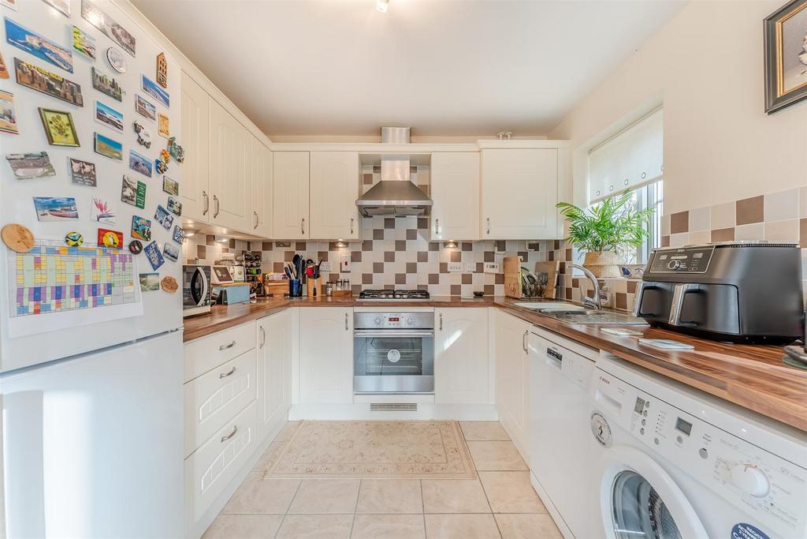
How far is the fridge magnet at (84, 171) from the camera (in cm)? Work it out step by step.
Edges: (82, 160), (82, 186)
Actual span: about 6.5 cm
Apparent span = 186 - 160 = 26 px
Focal length: about 300 px
Depth = focal length * actual span / apparent span = 300 * 6.5 / 26 = 75.0 cm
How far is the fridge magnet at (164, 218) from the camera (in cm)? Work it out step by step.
Edges: (156, 209), (172, 225)
Actual span: about 8.0 cm
Apparent span = sqrt((172 - 156)^2 + (225 - 209)^2) = 23 px
Depth = focal length * actual span / apparent span = 300 * 8.0 / 23 = 104.3 cm
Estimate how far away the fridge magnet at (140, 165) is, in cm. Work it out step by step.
Edges: (128, 158), (152, 169)
Actual span: about 8.2 cm
Apparent span = sqrt((152 - 128)^2 + (169 - 158)^2) = 26 px
Depth = focal length * actual span / apparent span = 300 * 8.2 / 26 = 94.6 cm
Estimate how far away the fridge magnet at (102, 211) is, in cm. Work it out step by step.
Edges: (99, 198), (99, 222)
Actual span: about 6.5 cm
Apparent span = 222 - 198 = 24 px
Depth = focal length * actual span / apparent span = 300 * 6.5 / 24 = 81.2 cm
